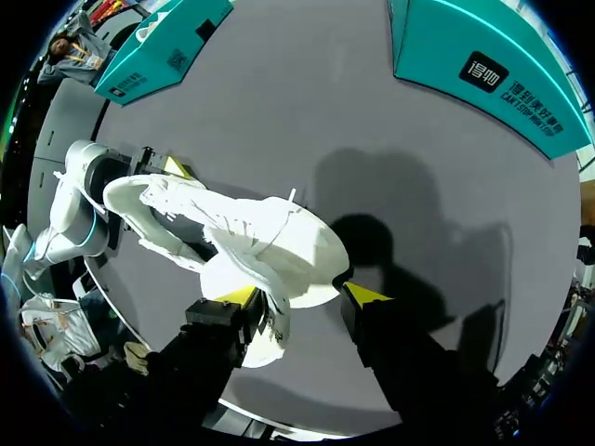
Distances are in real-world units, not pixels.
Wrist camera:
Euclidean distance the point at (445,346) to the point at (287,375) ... 23 cm
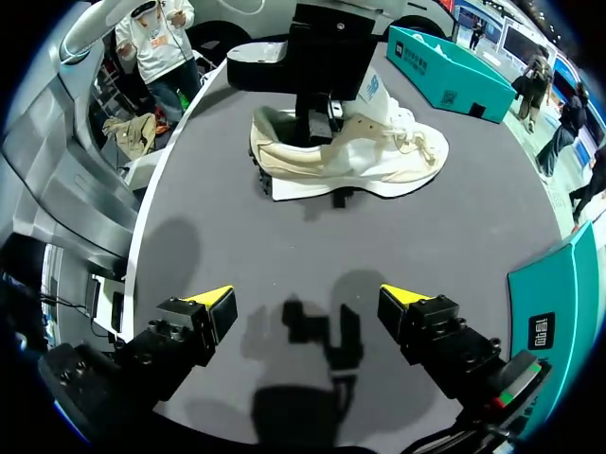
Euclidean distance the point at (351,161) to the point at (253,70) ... 14 cm
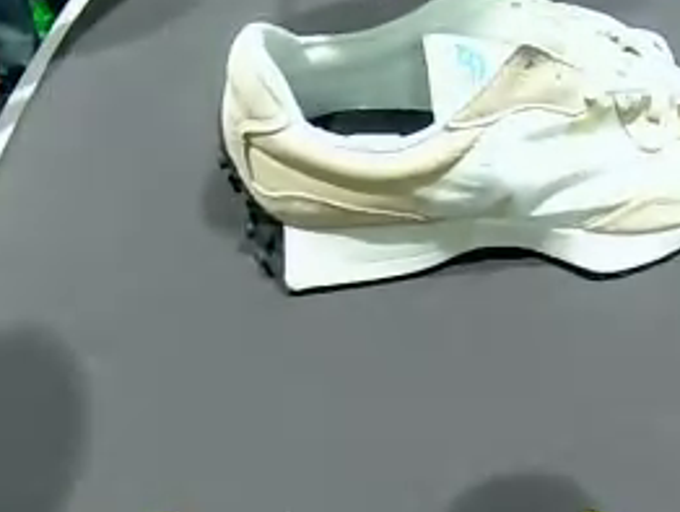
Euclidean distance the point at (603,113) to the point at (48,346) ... 31 cm
